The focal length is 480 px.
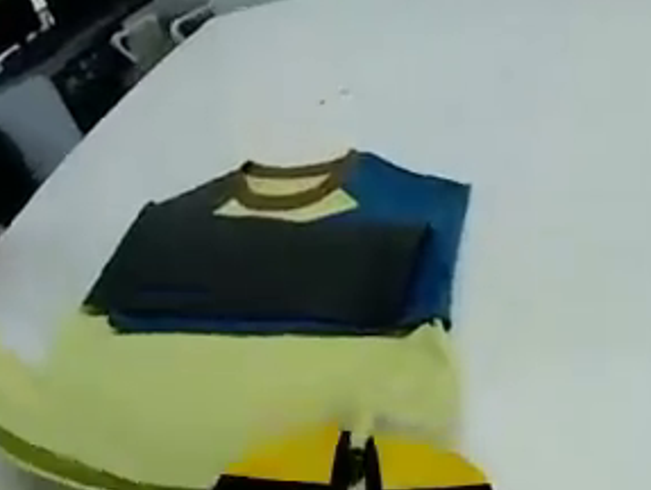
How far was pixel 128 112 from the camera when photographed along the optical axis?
79.8 cm

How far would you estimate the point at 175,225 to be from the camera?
47.1cm

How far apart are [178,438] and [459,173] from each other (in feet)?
1.05

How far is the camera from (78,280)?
0.47m

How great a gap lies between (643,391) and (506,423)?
8.6 cm

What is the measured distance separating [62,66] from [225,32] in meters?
1.44

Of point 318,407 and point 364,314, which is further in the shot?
point 364,314

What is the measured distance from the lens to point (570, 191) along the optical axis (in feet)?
1.18

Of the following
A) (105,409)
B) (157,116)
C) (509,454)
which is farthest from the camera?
(157,116)

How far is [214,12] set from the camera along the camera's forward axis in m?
2.00

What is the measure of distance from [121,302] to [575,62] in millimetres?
580

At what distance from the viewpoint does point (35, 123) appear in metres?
2.03

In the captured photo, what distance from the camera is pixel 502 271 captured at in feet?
1.08

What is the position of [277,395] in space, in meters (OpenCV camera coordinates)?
(-0.031, 0.098, 0.299)

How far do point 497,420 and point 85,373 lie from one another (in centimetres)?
31.9

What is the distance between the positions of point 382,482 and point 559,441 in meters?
0.20

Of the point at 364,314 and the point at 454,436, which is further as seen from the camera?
the point at 364,314

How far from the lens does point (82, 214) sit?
57.4 cm

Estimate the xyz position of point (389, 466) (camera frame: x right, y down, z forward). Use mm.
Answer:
(13, 47, 92)

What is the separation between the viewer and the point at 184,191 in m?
0.53

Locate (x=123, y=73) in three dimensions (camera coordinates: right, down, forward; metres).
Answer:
(-1.042, -0.858, 2.180)

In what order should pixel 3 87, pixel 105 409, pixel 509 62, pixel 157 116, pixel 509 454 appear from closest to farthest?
pixel 509 454, pixel 105 409, pixel 509 62, pixel 157 116, pixel 3 87
